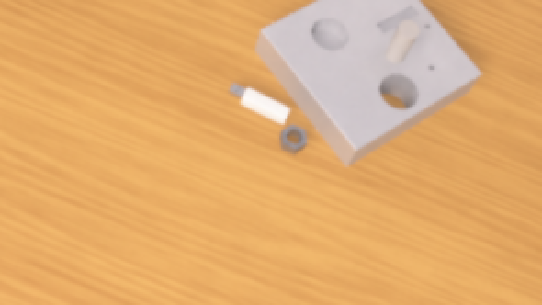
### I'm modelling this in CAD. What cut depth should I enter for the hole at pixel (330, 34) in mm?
17 mm

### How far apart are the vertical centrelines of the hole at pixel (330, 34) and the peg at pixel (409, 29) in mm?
55 mm

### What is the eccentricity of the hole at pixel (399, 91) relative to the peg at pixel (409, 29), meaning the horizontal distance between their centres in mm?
35 mm

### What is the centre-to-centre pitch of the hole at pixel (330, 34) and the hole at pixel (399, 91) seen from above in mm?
73 mm

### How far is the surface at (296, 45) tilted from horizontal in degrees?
0 deg

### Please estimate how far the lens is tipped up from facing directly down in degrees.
29 deg

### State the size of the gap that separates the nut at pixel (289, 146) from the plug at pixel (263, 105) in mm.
7 mm

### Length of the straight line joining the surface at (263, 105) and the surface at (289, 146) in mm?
39 mm

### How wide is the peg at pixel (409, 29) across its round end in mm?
17 mm

